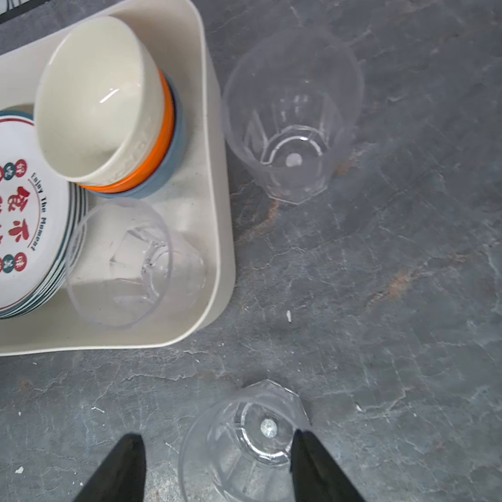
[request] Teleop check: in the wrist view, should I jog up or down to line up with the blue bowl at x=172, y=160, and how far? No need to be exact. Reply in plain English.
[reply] On the wrist cam picture, the blue bowl is away from where the fingers aim, vertically, by 49 mm up.
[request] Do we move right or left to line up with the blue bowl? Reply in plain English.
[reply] To center on the blue bowl, the arm must translate left.
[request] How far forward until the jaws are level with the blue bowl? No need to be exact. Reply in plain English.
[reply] The axial distance from the jaws to the blue bowl is 208 mm.
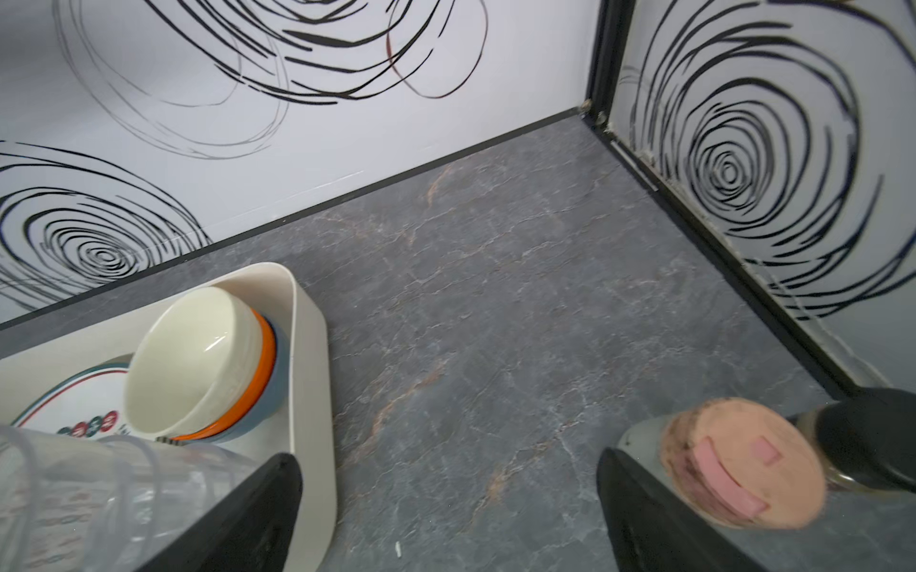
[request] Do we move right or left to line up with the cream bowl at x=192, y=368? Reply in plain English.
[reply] To center on the cream bowl at x=192, y=368, the arm must translate left.
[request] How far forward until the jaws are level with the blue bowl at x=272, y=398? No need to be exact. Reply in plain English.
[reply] The axial distance from the jaws to the blue bowl at x=272, y=398 is 151 mm.
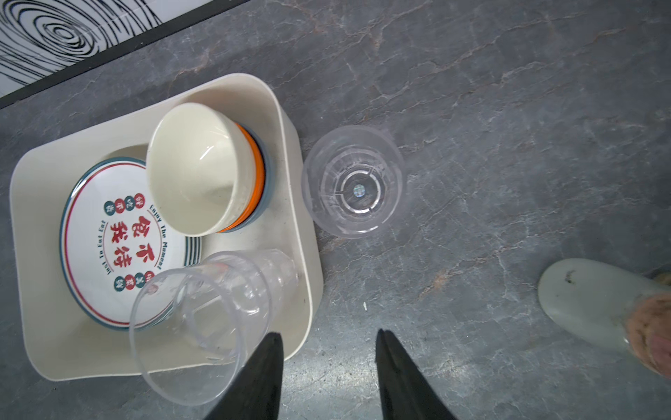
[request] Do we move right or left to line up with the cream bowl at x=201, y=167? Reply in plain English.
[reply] To center on the cream bowl, the arm must translate left.
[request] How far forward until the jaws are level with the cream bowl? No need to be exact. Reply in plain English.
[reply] The axial distance from the jaws to the cream bowl is 192 mm.
